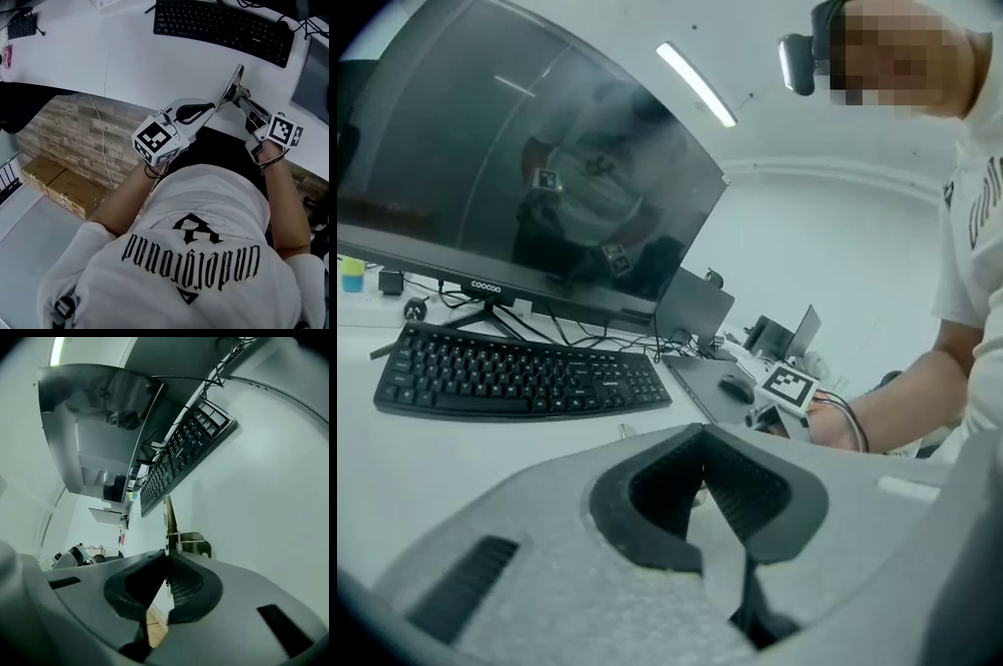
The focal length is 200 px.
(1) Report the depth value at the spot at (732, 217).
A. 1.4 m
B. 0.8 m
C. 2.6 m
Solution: C.
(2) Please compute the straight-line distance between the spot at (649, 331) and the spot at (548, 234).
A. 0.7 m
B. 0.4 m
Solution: B.
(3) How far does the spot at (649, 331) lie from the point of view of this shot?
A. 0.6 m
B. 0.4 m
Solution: A.
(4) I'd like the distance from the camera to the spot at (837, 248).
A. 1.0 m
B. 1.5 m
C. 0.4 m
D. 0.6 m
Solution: B.
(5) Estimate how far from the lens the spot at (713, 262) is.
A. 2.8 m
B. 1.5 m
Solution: A.
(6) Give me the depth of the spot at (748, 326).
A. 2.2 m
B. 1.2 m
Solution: A.
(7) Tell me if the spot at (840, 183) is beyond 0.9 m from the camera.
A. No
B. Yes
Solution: B.
